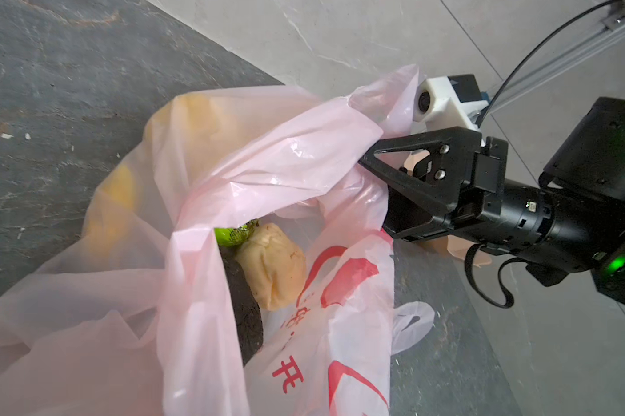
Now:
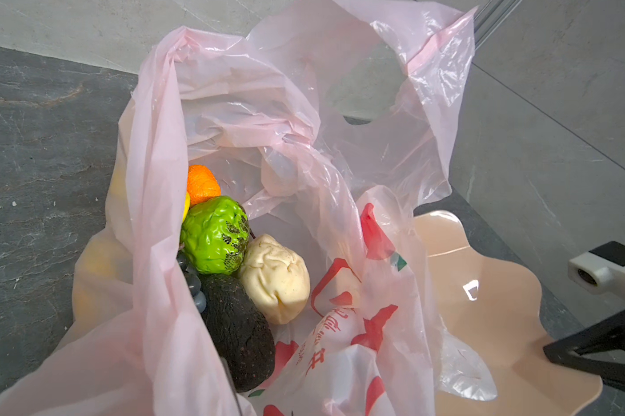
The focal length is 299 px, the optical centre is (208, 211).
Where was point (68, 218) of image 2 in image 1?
[86, 170]
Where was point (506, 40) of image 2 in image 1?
[532, 107]
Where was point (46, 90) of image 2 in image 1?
[78, 6]
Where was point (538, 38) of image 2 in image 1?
[561, 116]
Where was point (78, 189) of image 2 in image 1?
[99, 138]
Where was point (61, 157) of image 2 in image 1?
[86, 94]
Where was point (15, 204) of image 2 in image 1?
[29, 137]
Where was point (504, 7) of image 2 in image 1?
[542, 74]
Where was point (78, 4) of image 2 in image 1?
out of view
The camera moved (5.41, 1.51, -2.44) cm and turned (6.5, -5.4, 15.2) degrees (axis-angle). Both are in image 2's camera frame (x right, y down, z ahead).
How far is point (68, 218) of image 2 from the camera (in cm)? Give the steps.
Same point in image 1: (86, 170)
Lens distortion: small
Corrected for the turn = (86, 170) rotated by (-6.5, 5.4, -15.2) degrees = (116, 233)
Shift in x = 116 − 68 = 48 px
Pixels from centre = 116 − 208 = -92 px
Depth = (focal length × move right − pixels from centre × move ahead) / shift = (299 × 5.41 − (-92) × (-2.44)) / 48 = (1617.59 − 224.48) / 48 = 1393.11 / 48 = 29.0 cm
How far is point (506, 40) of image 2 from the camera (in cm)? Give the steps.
Same point in image 1: (532, 107)
Lens distortion: small, but non-square pixels can throw off triangulation
Depth ≈ 62.4 cm
